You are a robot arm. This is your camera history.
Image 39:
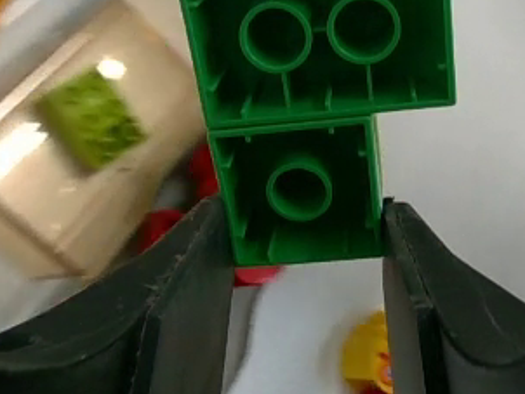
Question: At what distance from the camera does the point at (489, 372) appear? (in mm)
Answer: 48 mm

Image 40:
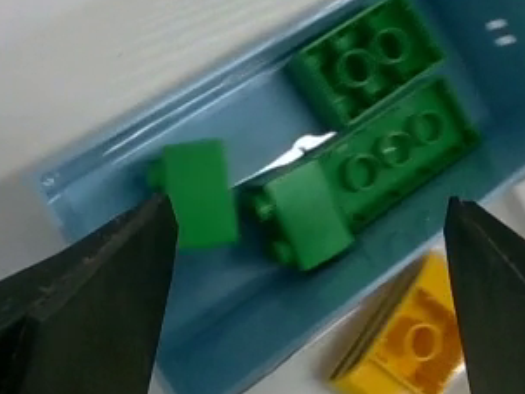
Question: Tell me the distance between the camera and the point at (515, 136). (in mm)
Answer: 235 mm

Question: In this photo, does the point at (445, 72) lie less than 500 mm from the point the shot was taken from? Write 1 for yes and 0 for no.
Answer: 1

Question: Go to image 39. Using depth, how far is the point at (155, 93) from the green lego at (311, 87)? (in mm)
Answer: 277 mm

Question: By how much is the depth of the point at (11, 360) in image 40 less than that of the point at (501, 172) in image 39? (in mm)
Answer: 486 mm

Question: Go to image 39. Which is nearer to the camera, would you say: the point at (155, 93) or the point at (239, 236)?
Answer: The point at (239, 236)

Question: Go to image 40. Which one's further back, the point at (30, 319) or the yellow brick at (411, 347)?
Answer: The yellow brick at (411, 347)

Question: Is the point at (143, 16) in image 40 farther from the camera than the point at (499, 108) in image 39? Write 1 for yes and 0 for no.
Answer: 0

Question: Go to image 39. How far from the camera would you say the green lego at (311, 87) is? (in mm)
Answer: 134 mm

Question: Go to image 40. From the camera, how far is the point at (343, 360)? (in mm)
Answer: 251 mm

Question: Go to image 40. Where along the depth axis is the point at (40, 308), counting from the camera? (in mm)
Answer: 93 mm

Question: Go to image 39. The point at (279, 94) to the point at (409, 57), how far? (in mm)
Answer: 26 mm

